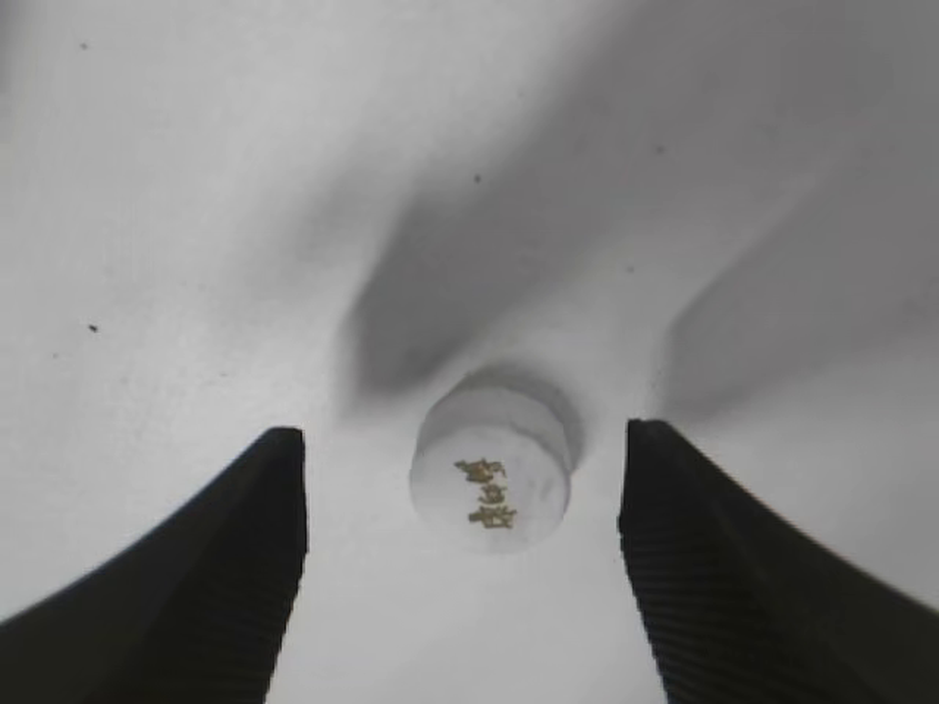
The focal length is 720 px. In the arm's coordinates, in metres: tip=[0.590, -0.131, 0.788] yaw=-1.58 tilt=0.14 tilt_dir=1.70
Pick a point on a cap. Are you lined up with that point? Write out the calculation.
Cap: at (490, 480)
Where the gripper would land: (466, 475)
Offset right in the image ≈ 0.004 m
Offset up in the image ≈ -0.001 m
Image right, in the arm's axes = (cos(yaw), sin(yaw)) = (cos(-1.58), sin(-1.58)) = (-0.009, -1.000)
Image up, in the arm's axes = (-sin(yaw), cos(yaw)) = (1.000, -0.009)
Move = offset right × image right + offset up × image up = 0.004 × (-0.009, -1.000) + (-0.001) × (1.000, -0.009) = (-0.001, -0.004) m
Goal = tip + move = (0.590, -0.131) + (-0.001, -0.004) = (0.589, -0.135) m
Distance to move = √((-0.001)² + (-0.004)²) = 0.004 m
Lined up (within 0.02 m)? 0.004 < 0.02, so yes
